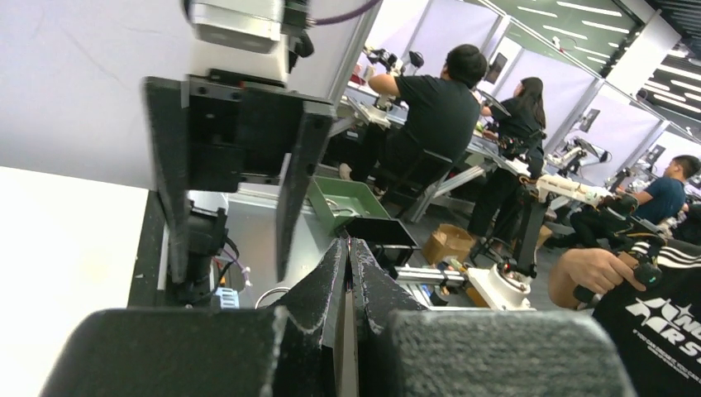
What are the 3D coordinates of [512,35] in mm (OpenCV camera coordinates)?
(1295, -1374, 2929)

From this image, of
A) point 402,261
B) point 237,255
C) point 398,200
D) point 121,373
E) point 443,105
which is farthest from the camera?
point 398,200

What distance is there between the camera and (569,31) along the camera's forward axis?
340.1cm

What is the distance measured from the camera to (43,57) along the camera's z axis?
2.014 feet

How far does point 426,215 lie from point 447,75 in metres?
1.681

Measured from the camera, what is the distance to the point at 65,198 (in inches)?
25.24

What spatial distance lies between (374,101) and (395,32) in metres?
1.336

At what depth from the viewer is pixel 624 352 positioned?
0.803 metres

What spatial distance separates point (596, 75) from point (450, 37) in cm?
160.7

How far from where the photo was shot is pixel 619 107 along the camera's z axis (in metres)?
3.681

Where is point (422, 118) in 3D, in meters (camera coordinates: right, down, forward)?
(0.336, -0.417, 1.798)

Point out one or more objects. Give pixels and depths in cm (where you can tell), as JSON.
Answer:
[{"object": "wire keyring", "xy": [267, 294]}, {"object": "green tray", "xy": [343, 203], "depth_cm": 107.0}]

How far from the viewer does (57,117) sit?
66.9 centimetres

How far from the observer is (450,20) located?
2921mm

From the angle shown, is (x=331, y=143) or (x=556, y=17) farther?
(x=556, y=17)

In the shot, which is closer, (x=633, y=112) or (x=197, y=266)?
(x=197, y=266)

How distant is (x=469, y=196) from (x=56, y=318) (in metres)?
3.453

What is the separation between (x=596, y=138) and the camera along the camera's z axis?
377.5 cm
